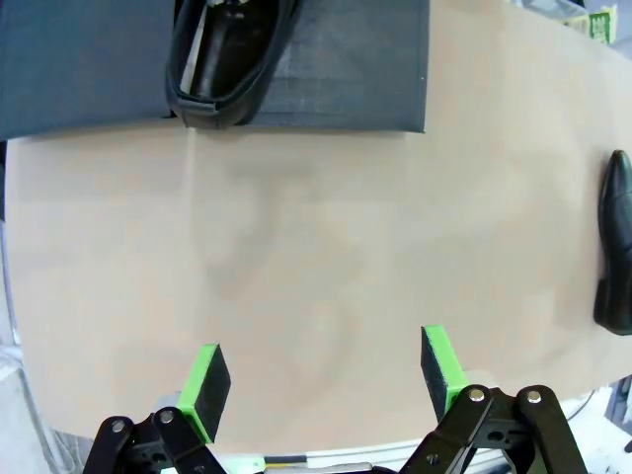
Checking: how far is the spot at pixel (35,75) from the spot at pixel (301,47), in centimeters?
~26.7 cm
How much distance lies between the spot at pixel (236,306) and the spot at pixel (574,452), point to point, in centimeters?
~34.3 cm
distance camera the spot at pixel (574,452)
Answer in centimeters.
~6.1 cm
